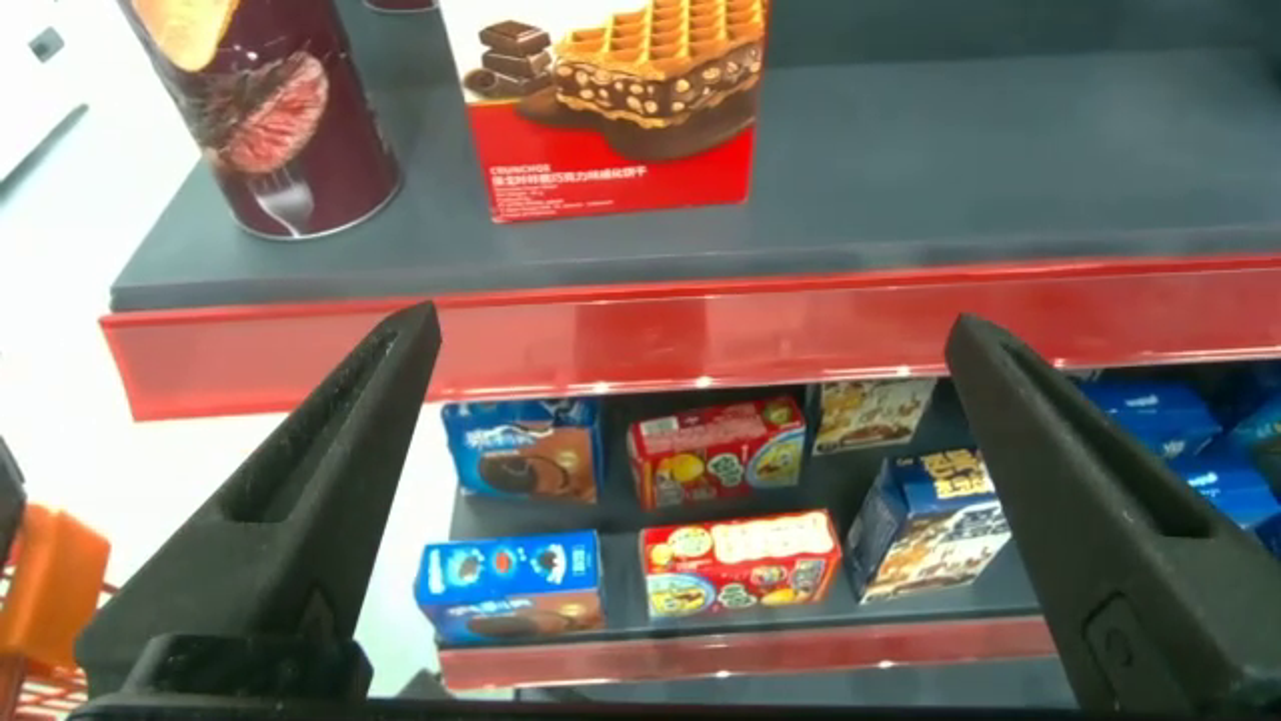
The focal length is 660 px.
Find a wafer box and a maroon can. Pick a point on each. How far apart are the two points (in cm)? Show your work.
Wafer box: pixel (611, 83), depth ≈ 20.7 cm
Maroon can: pixel (251, 57), depth ≈ 19.6 cm
Gap across the image ≈ 10.8 cm
Depth gap = 20.7 - 19.6 = 1.1 cm
Total distance = √(gap across the image² + depth gap²) = √(10.8² + 1.1²) = 10.9 cm
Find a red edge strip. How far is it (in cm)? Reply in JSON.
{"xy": [993, 639], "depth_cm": 53.9}
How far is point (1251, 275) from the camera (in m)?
0.23
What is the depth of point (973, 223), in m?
0.23
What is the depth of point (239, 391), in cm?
23.7
